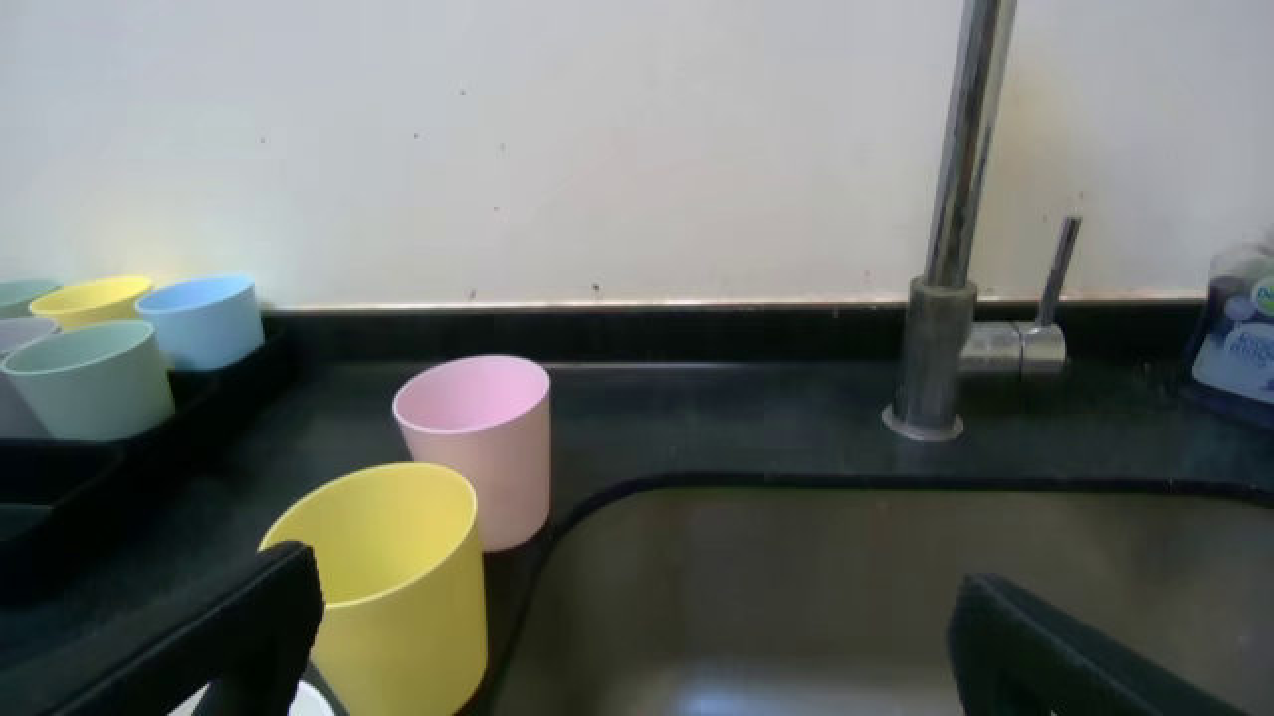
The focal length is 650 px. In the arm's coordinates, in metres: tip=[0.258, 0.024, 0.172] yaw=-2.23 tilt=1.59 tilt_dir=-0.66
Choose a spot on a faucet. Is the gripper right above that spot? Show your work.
Faucet: pixel (952, 259)
Going straight down, the gripper lands: below the image
Offset right in the image ~ 0.168 m
Offset up in the image ~ 0.282 m
Image right, in the arm's axes = (cos(yaw), sin(yaw)) = (cos(-2.23), sin(-2.23)) = (-0.612, -0.790)
Image up, in the arm's axes = (-sin(yaw), cos(yaw)) = (0.790, -0.612)
Move = offset right * image right + offset up * image up = 0.168 * (-0.612, -0.790) + 0.282 * (0.790, -0.612) = (0.120, -0.305) m
New position = tip + move = (0.258, 0.024) + (0.120, -0.305) = (0.378, -0.281) m
Length of the move = sqrt(0.120**2 + (-0.305)**2) = 0.328 m
Lined up (within 0.02 m)? 0.328 >= 0.02, so no
